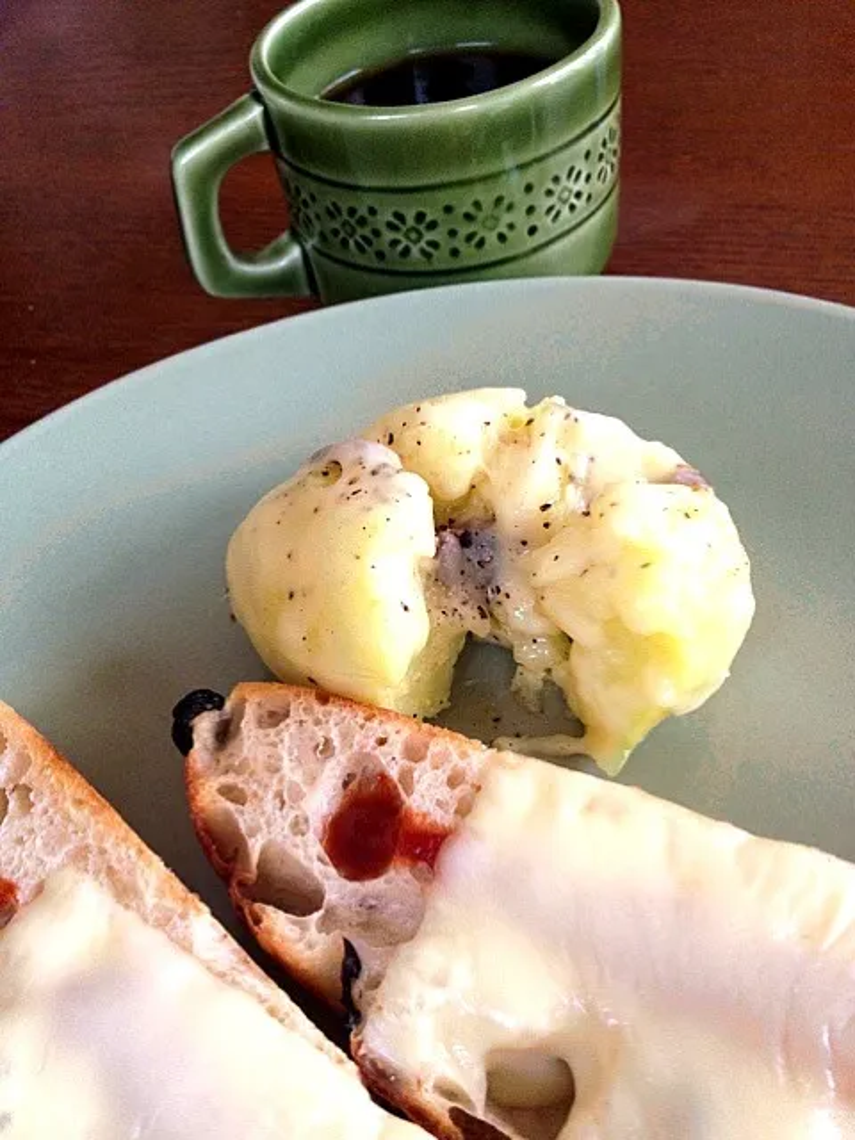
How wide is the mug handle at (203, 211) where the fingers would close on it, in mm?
23 millimetres
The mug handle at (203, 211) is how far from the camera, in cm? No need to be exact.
41 centimetres
